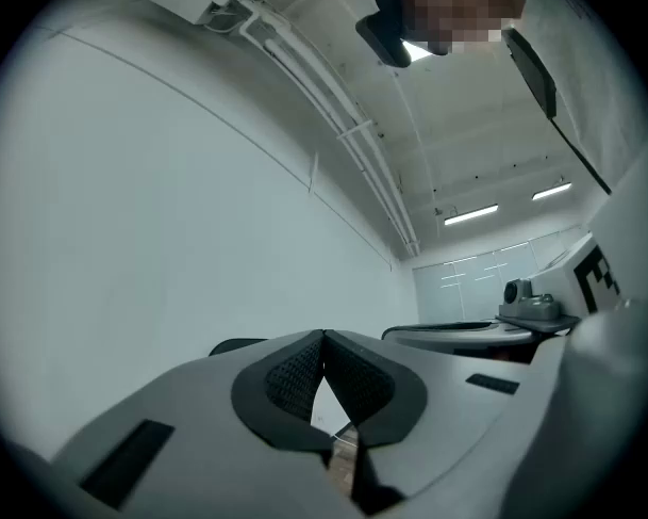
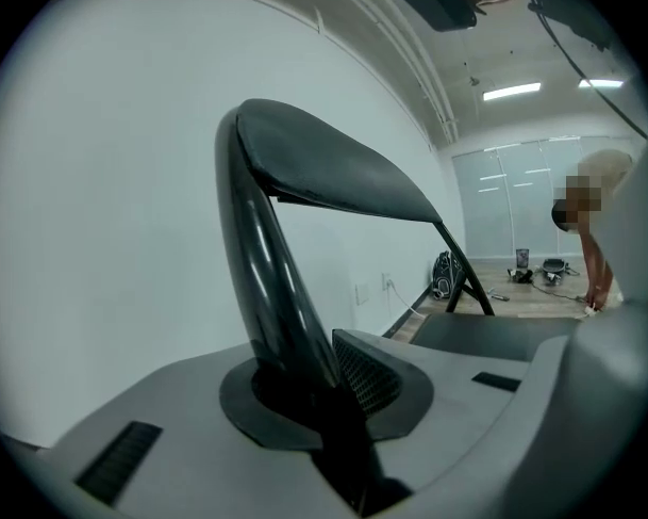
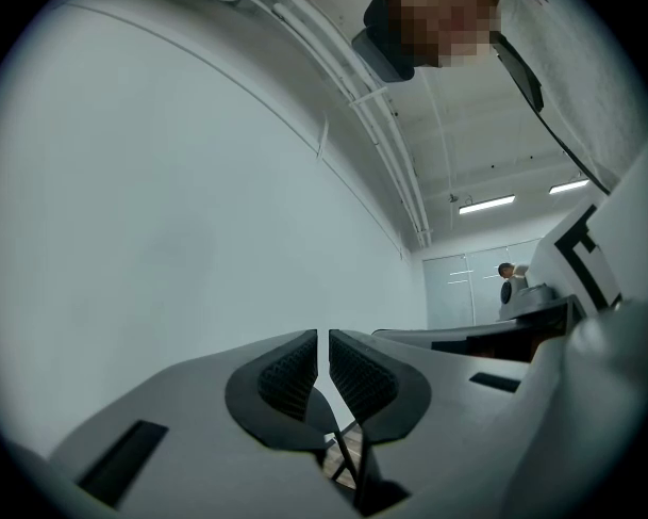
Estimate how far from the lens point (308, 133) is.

0.95 m

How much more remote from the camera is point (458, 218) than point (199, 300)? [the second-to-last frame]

2.34 m

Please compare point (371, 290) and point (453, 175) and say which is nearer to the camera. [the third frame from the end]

point (371, 290)

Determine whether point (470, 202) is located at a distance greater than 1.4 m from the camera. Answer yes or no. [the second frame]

yes

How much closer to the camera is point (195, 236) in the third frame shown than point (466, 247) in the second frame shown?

2.18 m

